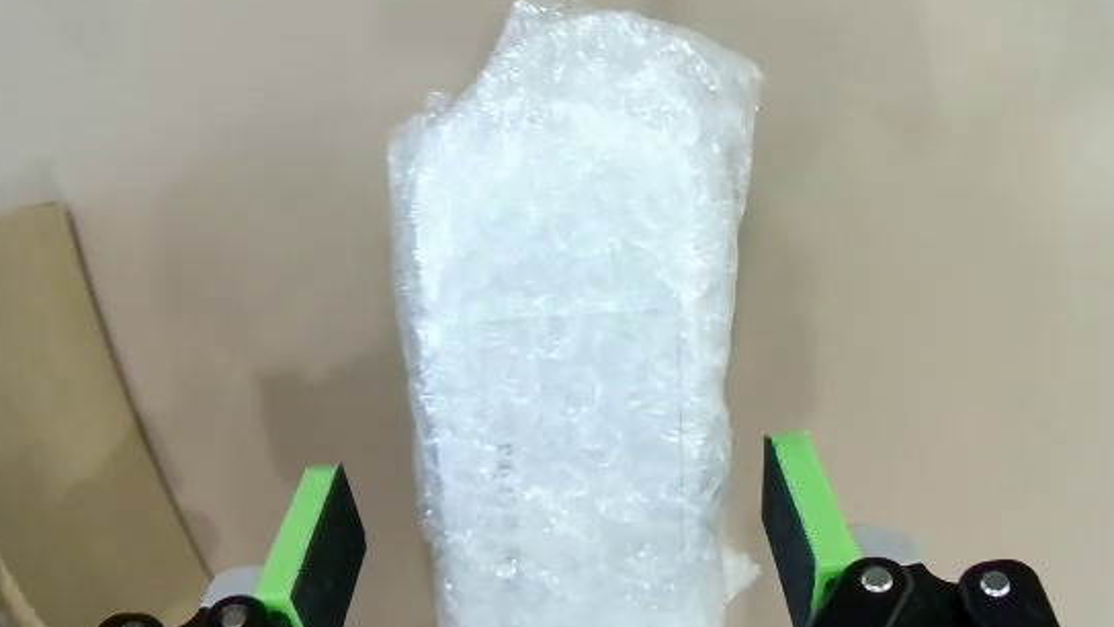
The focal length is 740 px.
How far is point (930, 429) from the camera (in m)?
0.20
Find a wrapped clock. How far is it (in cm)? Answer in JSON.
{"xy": [574, 289], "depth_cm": 11.9}
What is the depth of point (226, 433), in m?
0.20
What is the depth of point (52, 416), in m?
0.16
